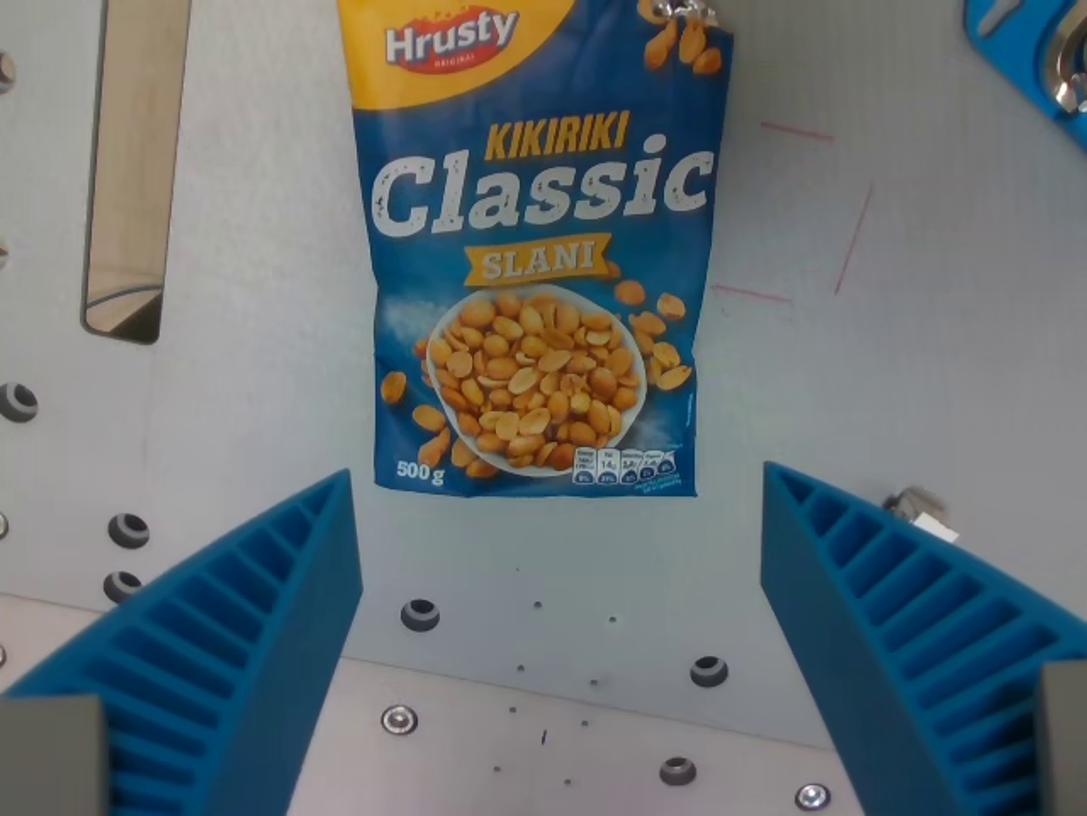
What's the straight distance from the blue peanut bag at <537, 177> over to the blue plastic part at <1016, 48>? 7 inches
